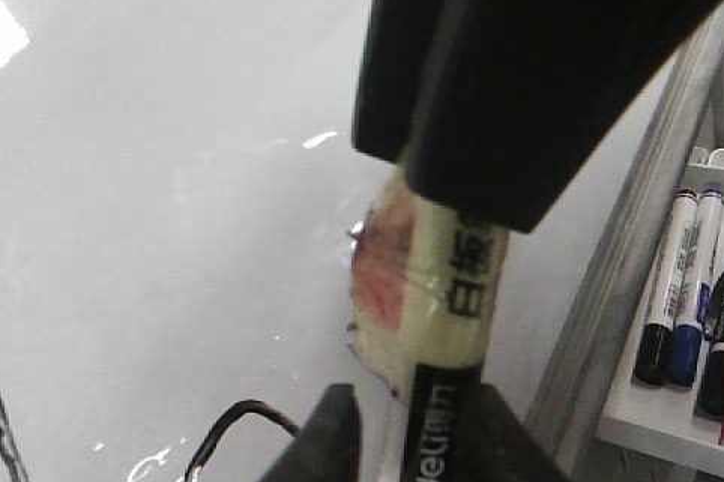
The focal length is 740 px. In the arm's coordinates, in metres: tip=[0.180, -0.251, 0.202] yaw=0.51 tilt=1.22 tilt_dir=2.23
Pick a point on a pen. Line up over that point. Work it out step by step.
Pen: pixel (654, 353)
Going straight down, the gripper lands at: (431, 477)
Gap right in the image: about 0.056 m
Gap up in the image: about 0.211 m
Image right, in the arm's axes = (cos(yaw), sin(yaw)) = (cos(0.51), sin(0.51)) = (0.873, 0.488)
Image up, in the arm's axes = (-sin(yaw), cos(yaw)) = (-0.488, 0.873)
Move = gap right * image right + gap up * image up = 0.056 * (0.873, 0.488) + 0.211 * (-0.488, 0.873) = (-0.054, 0.212) m
Goal = tip + move = (0.180, -0.251) + (-0.054, 0.212) = (0.126, -0.039) m
Distance to move = sqrt((-0.054)^2 + 0.212^2) = 0.219 m
Lined up already (within 0.02 m)? 0.219 >= 0.02, so no
